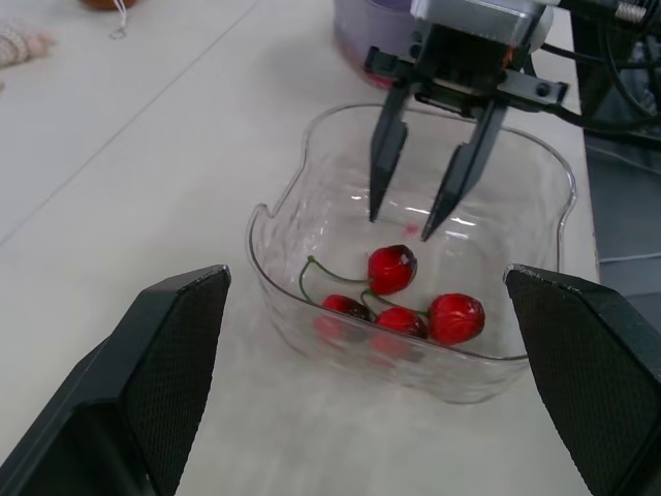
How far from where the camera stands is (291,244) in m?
0.27

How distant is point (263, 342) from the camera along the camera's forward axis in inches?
9.06

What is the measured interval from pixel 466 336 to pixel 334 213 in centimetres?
12.6

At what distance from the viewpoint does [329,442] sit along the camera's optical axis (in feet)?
0.66

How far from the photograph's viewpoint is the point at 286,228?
0.856 feet

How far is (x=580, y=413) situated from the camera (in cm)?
7.1

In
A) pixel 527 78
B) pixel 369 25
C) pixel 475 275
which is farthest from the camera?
pixel 369 25

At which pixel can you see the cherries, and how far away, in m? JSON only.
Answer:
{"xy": [392, 268], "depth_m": 0.231}

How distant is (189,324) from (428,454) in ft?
0.56

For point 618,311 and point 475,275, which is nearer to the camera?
point 618,311

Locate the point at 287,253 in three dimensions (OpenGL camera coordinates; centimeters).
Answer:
(-2.9, -0.4, -26.2)

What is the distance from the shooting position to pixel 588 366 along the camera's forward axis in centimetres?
6.9

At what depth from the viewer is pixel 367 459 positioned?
19.7cm

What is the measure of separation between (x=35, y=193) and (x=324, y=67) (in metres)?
0.29

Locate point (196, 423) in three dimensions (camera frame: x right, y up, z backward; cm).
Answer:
(-2.6, -3.3, -7.6)

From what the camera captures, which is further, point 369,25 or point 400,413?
point 369,25

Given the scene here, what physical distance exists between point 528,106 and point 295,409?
187mm

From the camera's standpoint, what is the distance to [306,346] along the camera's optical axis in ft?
0.74
